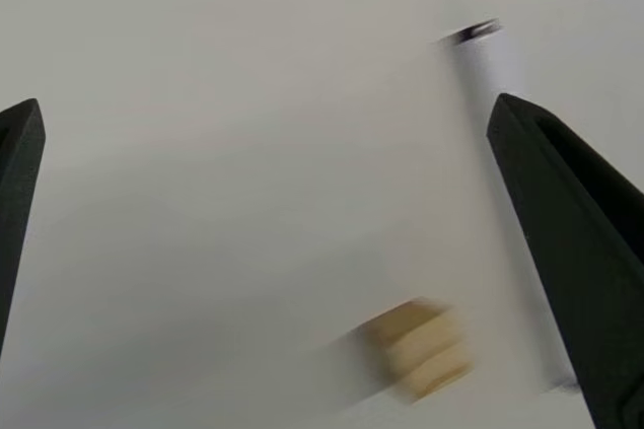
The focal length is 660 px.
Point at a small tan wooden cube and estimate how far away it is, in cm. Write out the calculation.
Pixel: (415, 336)
Edges: (385, 364), (457, 326)
Apparent size = sqrt((457 - 385)**2 + (364 - 326)**2) = 81 px
True size ~ 3.0 cm
Depth = focal length * true size / apparent size = 660 * 3.0 / 81 = 24.4 cm
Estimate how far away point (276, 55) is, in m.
0.259
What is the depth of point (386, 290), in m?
0.260
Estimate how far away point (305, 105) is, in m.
0.260
